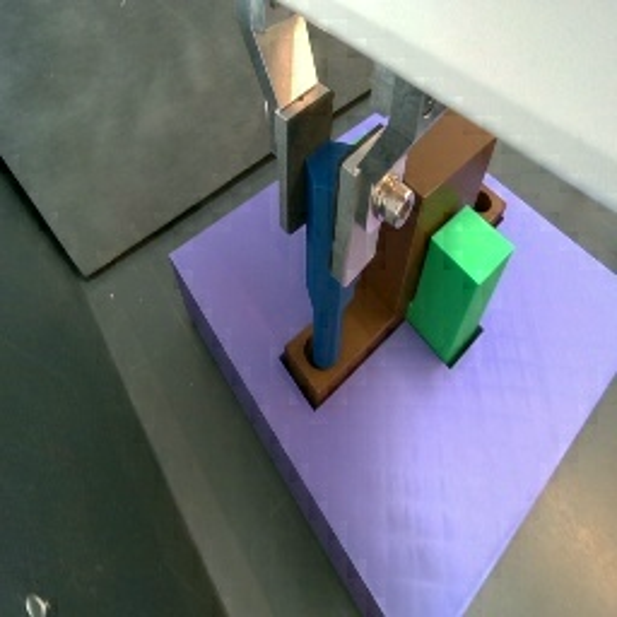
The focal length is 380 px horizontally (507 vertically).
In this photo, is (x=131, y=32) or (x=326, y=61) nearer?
(x=131, y=32)

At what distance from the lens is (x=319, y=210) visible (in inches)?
5.52

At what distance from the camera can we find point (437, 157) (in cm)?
18.1

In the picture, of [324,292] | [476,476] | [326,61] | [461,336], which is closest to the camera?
[324,292]

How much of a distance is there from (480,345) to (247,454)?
15.7cm

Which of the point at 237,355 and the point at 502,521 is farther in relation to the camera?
the point at 237,355

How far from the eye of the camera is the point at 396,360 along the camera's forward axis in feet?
0.731

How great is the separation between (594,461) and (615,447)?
1.9 centimetres

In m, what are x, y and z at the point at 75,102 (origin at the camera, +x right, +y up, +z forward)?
(-0.183, 0.128, 0.304)

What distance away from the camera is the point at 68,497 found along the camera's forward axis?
0.517 ft

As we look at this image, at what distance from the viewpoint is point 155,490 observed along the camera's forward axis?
226mm

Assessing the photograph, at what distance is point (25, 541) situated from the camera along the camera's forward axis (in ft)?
0.416

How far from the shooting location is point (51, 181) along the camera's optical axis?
0.985 ft

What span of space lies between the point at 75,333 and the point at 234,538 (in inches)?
5.85

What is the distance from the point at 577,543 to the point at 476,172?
0.180 m

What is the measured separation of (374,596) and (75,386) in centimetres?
18.1

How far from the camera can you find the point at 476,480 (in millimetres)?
191

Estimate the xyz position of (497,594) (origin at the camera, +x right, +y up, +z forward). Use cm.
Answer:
(11.3, -12.2, 21.5)

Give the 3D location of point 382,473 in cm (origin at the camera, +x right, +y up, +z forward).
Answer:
(4.1, -6.3, 19.3)

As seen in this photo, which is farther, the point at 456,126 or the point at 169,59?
the point at 169,59

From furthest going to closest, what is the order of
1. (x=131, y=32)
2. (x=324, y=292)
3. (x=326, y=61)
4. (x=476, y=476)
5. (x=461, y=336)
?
(x=326, y=61)
(x=131, y=32)
(x=461, y=336)
(x=476, y=476)
(x=324, y=292)

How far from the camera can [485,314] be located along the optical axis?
237 millimetres

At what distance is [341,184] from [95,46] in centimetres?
29.3
